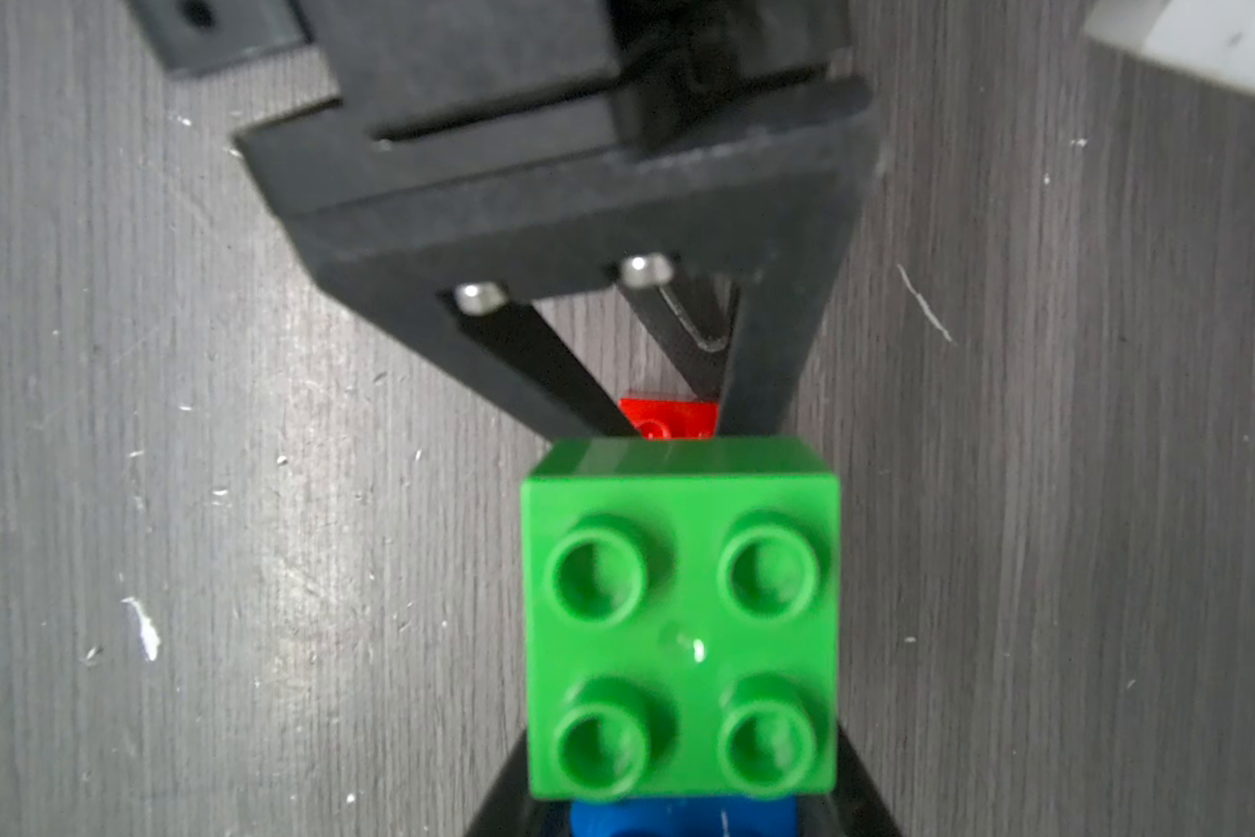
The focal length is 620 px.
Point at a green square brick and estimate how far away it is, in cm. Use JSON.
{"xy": [679, 540], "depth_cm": 6.6}
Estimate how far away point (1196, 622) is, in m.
0.169
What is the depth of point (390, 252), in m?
0.070
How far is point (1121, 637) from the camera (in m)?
0.168
